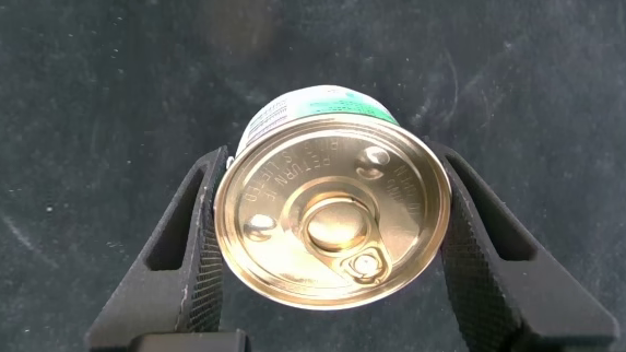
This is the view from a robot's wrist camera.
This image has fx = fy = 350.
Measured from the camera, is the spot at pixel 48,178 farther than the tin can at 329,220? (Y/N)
Y
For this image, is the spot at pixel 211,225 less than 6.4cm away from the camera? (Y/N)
N
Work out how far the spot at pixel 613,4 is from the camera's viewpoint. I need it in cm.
19.8cm
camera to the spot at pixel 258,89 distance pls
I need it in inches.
5.6in
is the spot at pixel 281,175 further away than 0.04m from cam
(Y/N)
Y
